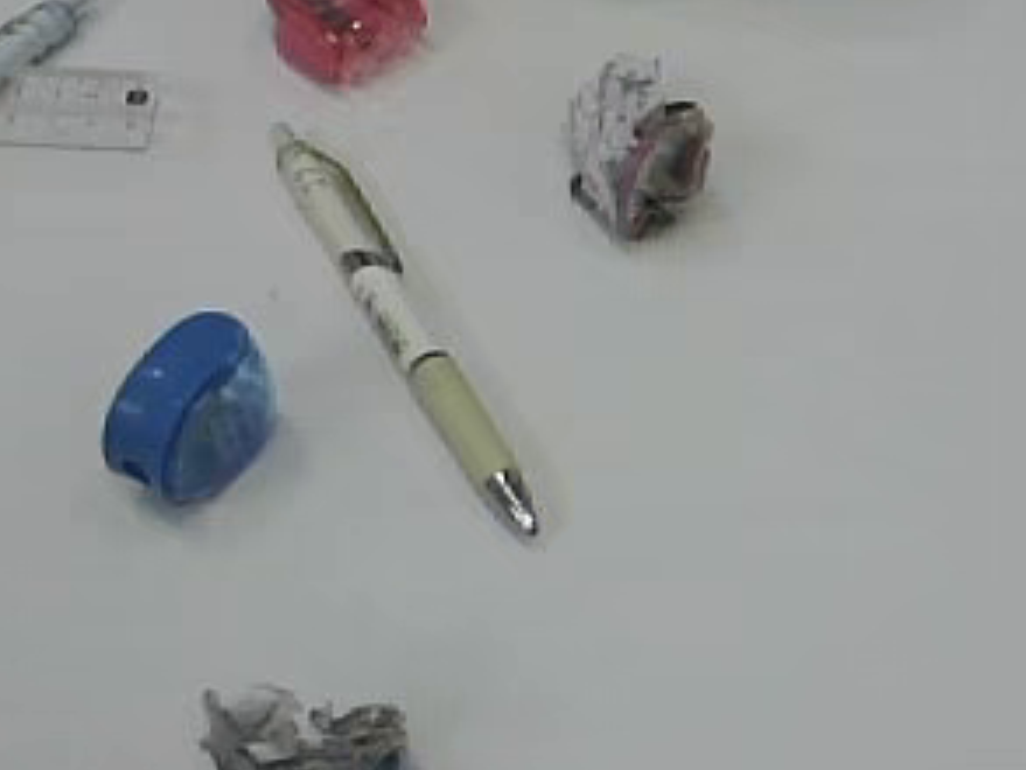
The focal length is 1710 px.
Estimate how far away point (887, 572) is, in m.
0.397
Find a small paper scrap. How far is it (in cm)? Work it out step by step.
Location: (639, 141)
Edge pixels: (580, 202), (679, 103)
Size in the image = sqrt((679 - 580)^2 + (202 - 103)^2) = 140 px
True size: about 3.9 cm
Depth = focal length * true size / size in the image = 1710 * 3.9 / 140 = 47.6 cm
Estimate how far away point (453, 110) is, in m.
0.481
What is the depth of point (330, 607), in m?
0.380
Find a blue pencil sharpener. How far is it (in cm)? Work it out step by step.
Location: (194, 411)
Edge pixels: (130, 477), (258, 348)
Size in the image = sqrt((258 - 130)^2 + (477 - 348)^2) = 182 px
True size: about 3.9 cm
Depth = focal length * true size / size in the image = 1710 * 3.9 / 182 = 36.6 cm
